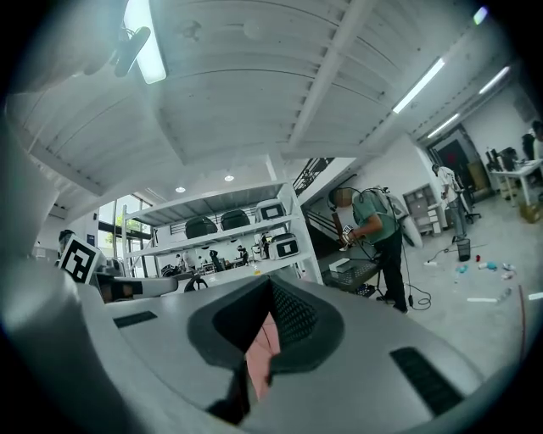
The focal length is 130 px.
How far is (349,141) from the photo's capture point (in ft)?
8.30

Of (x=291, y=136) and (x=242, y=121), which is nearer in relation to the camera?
(x=242, y=121)

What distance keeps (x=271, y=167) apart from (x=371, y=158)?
3.44 meters

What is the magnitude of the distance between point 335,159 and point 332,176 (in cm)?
58.4

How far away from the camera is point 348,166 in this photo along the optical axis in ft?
10.94

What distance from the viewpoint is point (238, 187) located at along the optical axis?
4.256 ft

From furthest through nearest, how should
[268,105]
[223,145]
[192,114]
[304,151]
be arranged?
1. [304,151]
2. [223,145]
3. [268,105]
4. [192,114]

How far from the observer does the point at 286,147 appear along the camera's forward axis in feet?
7.24

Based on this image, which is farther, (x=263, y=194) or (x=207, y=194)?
(x=263, y=194)

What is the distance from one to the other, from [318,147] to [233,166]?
5.726 feet

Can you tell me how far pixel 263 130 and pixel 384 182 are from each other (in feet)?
12.12

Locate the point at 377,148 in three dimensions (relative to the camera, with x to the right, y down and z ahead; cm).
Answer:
(298.8, -187.4, 282.5)

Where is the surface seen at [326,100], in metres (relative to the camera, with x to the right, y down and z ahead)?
(0.787, -1.675, 1.431)

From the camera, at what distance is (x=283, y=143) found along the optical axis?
2.23m

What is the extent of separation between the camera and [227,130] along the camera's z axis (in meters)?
1.66

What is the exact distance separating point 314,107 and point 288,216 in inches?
58.27

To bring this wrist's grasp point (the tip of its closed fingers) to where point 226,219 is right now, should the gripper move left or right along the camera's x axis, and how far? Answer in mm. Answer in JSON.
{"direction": "left", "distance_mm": 509}

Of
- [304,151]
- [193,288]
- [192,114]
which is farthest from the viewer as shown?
[304,151]

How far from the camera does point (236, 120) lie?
60.41 inches

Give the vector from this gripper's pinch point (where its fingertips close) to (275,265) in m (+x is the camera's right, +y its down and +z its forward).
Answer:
(0.032, 0.433, 1.046)

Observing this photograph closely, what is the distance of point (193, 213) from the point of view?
5.163 feet

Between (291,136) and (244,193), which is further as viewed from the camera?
(291,136)

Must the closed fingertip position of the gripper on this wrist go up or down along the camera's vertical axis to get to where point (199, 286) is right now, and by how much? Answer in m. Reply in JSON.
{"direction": "down", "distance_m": 0.465}

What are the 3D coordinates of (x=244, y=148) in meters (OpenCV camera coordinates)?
(-0.480, -1.129, 2.043)

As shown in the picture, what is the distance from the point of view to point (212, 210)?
168.4cm

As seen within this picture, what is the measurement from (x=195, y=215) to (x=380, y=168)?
187.57 inches

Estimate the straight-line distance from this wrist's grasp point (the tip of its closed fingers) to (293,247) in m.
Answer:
1.32
